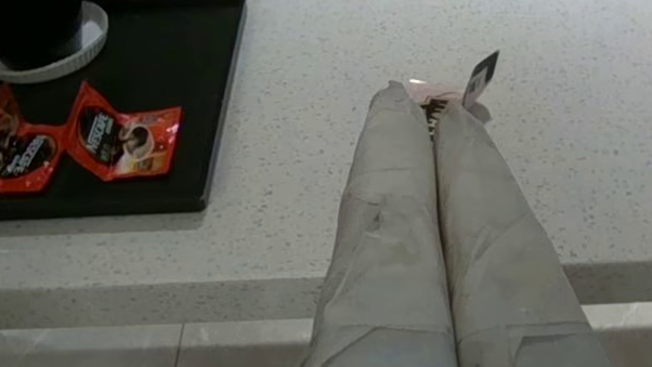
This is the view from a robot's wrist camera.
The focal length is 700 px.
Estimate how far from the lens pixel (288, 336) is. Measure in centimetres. It's 137.0 cm away.
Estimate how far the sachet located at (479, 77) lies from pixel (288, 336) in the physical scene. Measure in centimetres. It comes to 101.8 cm.
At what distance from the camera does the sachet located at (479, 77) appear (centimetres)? Maybe 43.5 cm.
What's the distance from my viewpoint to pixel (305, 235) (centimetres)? That's 39.6 cm.
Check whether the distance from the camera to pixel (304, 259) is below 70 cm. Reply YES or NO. YES
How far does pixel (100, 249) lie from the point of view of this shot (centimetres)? Roughly 40.3 cm from the viewpoint.
